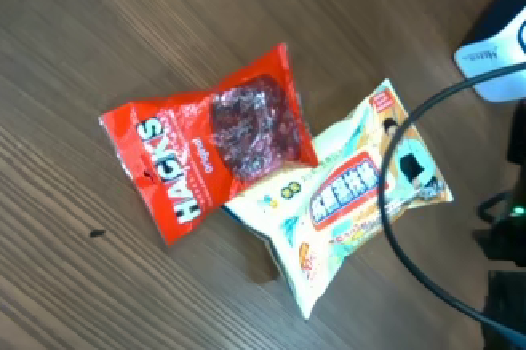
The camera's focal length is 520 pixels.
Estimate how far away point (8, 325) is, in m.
0.39
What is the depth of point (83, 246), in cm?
40.8
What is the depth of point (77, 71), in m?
0.39
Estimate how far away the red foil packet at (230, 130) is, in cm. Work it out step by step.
Real size ≈ 15.6 cm
Opposite edges: (133, 181), (297, 96)
Apparent size = √((297 − 133)² + (181 − 96)²) = 185 px
Distance from the camera = focal length × real size / apparent size = 520 × 15.6 / 185 = 43.8 cm
